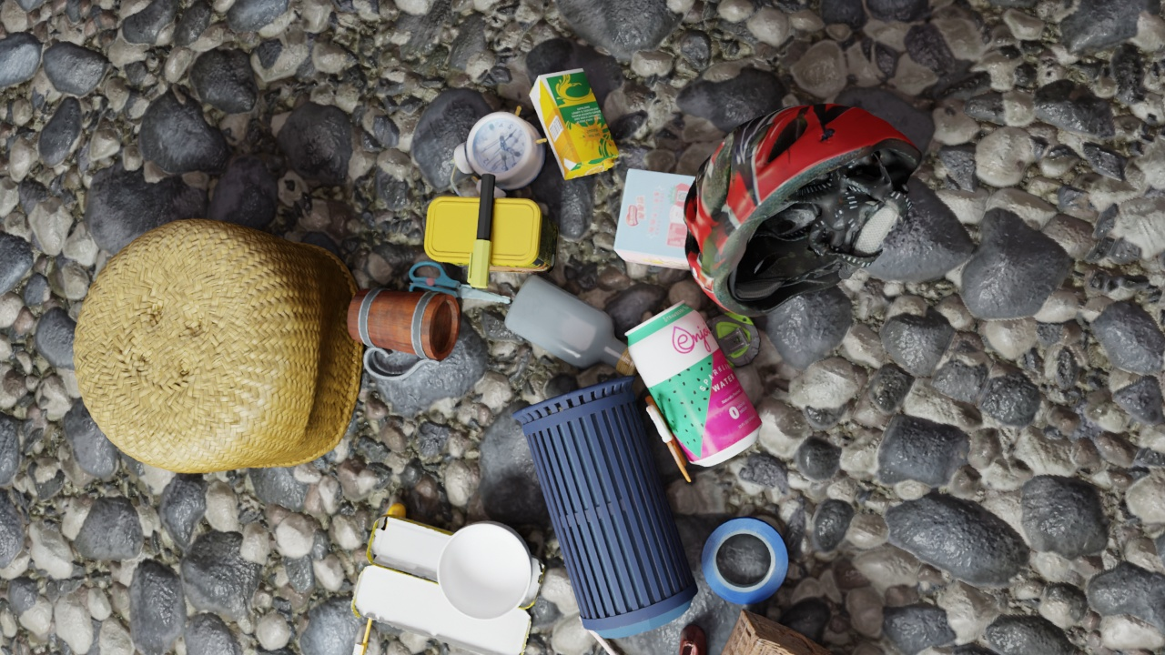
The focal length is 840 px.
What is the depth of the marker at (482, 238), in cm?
90.3
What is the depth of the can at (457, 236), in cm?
96.3
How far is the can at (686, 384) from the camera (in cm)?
89.5
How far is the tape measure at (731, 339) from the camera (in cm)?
92.5
